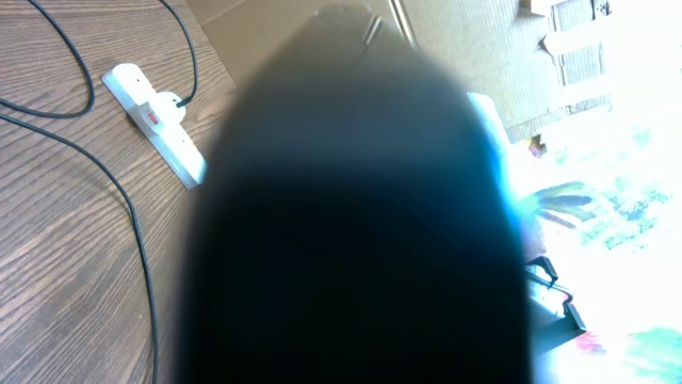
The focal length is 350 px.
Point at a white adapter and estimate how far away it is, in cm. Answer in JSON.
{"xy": [152, 110], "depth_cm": 48.5}
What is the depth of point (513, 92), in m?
0.88
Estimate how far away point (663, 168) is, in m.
0.98
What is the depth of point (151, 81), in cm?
57.9
